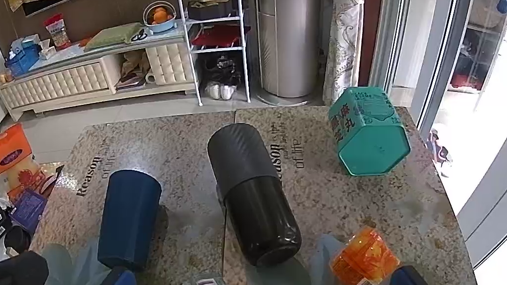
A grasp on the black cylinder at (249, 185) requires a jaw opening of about 68 mm.
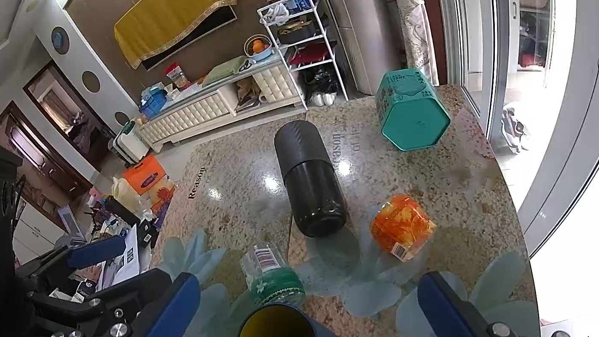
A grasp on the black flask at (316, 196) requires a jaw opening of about 69 mm.
